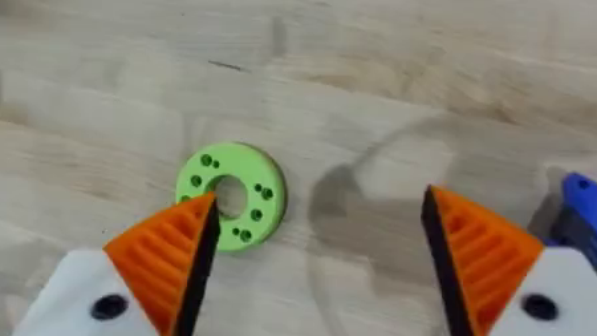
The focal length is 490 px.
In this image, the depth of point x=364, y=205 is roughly 38.7 cm.
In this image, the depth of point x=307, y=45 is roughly 39.6 cm.
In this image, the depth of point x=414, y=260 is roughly 38.0 cm.
